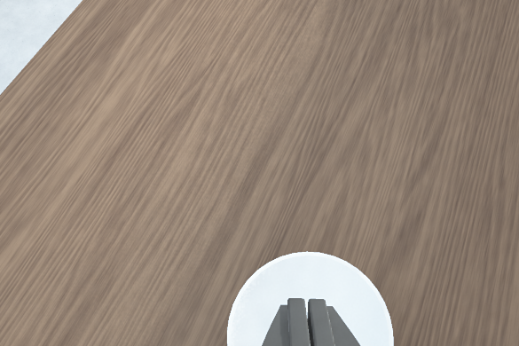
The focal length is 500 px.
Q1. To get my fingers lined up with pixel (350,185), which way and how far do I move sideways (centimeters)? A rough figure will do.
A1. 6 centimeters right to line up with pixel (350,185).

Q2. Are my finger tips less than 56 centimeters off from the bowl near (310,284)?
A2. Yes

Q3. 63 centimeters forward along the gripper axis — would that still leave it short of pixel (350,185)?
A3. No

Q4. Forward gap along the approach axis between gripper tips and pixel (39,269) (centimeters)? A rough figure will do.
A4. Approximately 27 centimeters.

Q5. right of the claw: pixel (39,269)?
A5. No

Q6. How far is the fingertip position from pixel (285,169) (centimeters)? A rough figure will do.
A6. roughly 32 centimeters

